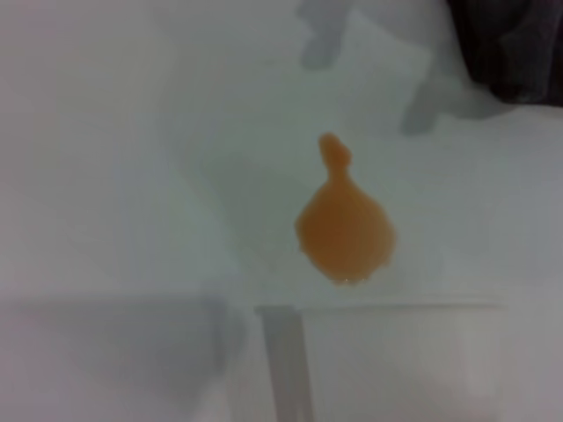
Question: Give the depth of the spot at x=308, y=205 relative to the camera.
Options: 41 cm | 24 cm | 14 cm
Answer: 24 cm

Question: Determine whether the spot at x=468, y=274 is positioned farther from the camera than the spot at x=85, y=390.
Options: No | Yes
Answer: Yes

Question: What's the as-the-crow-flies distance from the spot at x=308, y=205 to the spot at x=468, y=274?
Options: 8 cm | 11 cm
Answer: 8 cm

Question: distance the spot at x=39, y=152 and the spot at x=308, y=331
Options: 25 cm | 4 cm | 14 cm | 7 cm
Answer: 14 cm

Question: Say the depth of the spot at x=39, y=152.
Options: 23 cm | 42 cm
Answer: 23 cm

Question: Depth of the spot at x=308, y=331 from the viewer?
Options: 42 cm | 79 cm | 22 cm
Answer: 22 cm

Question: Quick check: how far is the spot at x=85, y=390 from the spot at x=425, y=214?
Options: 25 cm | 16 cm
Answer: 16 cm

